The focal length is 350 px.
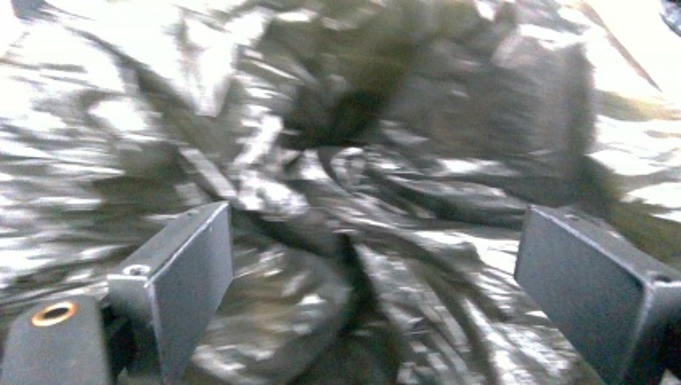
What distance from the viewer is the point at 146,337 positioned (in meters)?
0.06

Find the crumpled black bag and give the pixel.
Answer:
(362,121)
